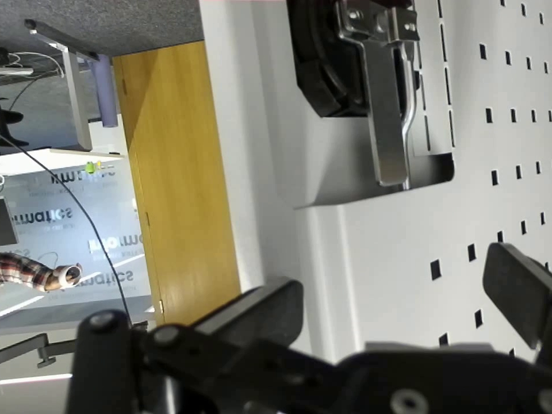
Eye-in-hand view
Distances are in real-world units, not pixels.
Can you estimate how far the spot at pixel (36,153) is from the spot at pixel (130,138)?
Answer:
Around 82.3cm, point to point.
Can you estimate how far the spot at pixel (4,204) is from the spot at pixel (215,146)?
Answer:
Around 168.5cm, point to point.
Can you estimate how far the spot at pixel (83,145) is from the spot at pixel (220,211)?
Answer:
Around 104.2cm, point to point.
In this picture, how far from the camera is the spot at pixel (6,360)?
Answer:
That's 88.5cm.
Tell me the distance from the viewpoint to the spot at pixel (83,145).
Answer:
280.8cm from the camera.
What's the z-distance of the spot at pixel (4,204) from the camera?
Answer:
It's roughly 314.0cm from the lens.
